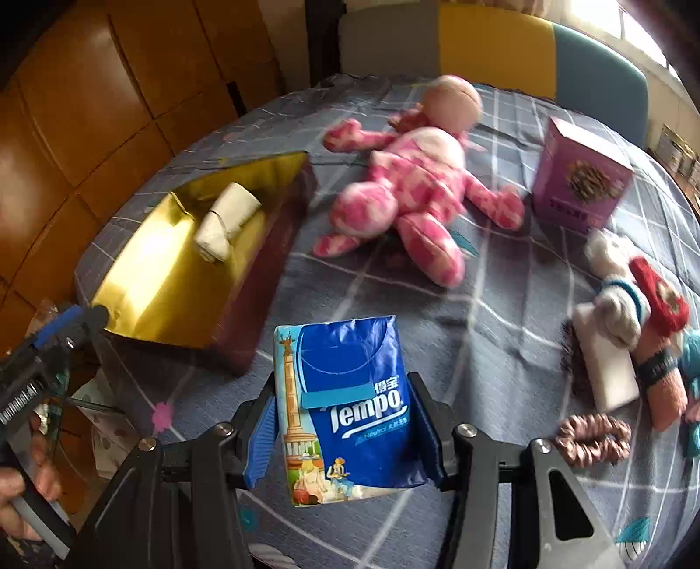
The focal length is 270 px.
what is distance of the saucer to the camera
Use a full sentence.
I can't see the saucer here.

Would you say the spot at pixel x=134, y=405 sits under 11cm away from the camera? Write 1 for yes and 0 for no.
0

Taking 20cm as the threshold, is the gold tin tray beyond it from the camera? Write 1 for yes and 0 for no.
1

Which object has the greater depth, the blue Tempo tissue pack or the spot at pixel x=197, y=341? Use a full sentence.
As for the blue Tempo tissue pack and the spot at pixel x=197, y=341, the farther away is the spot at pixel x=197, y=341.

